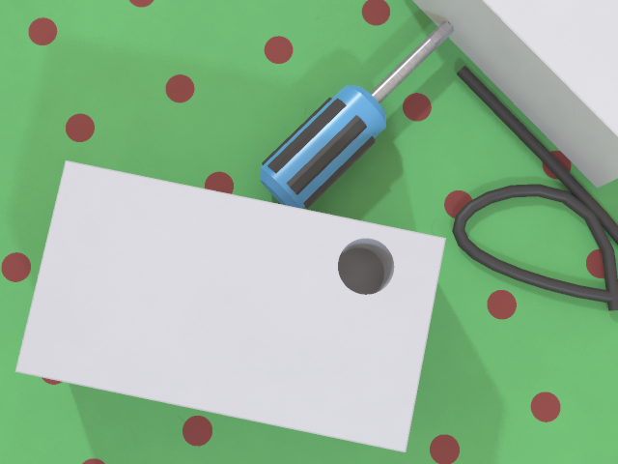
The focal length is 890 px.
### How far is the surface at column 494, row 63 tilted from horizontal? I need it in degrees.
90°.

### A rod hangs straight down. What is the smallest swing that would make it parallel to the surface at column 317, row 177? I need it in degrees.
37°.

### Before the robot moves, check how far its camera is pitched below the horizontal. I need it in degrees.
84°.

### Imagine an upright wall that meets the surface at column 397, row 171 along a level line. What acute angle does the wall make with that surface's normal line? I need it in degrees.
0°.

